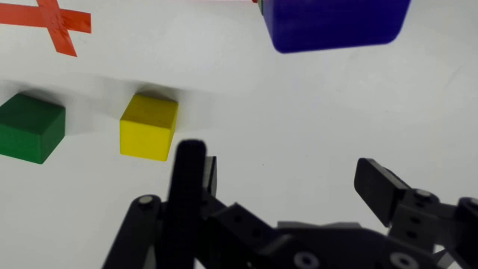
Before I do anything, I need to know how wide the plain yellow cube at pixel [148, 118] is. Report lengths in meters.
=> 0.052
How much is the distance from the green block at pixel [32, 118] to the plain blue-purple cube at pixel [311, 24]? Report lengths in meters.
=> 0.298
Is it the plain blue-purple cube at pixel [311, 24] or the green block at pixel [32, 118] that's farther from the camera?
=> green block
